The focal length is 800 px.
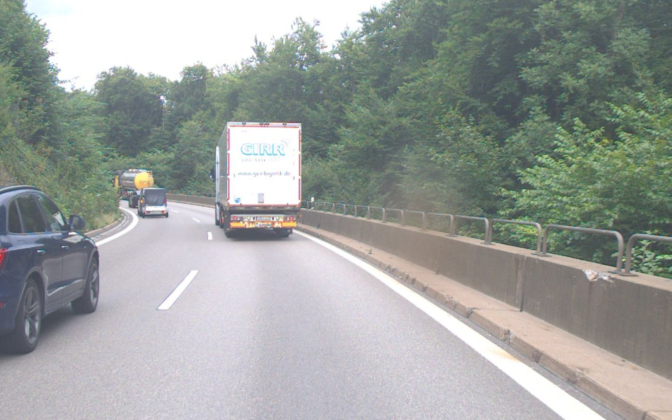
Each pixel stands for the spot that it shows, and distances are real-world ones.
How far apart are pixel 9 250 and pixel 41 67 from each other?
24308mm

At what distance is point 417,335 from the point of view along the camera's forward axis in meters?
8.97

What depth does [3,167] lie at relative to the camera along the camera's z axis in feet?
76.2

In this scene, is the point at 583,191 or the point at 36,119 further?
the point at 36,119

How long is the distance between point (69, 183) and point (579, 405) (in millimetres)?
29500

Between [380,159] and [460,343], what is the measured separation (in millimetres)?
54950

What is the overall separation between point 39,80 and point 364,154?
34.1 meters

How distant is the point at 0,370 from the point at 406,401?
3538mm

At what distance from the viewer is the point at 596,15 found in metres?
28.5

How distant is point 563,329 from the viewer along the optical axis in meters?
8.92

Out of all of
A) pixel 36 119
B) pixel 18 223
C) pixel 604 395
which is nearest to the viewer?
pixel 604 395

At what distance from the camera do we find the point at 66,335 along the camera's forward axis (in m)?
8.98

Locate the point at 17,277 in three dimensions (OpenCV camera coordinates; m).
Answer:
(-2.97, 0.60, 7.48)

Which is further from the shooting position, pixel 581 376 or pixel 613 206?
pixel 613 206

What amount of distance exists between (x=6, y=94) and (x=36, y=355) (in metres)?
19.0

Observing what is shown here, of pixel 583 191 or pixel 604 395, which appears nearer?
pixel 604 395

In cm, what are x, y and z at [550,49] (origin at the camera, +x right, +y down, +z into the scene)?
(797, -570, 2980)

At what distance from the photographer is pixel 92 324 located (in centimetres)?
977

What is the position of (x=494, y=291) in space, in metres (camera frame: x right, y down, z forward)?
(2.35, 1.16, 11.97)

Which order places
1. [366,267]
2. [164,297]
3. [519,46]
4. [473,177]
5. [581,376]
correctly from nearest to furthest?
[581,376] → [164,297] → [366,267] → [473,177] → [519,46]

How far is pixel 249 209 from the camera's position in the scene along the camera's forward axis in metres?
26.8

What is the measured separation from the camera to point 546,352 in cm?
761

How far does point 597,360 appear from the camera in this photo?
7.17 metres
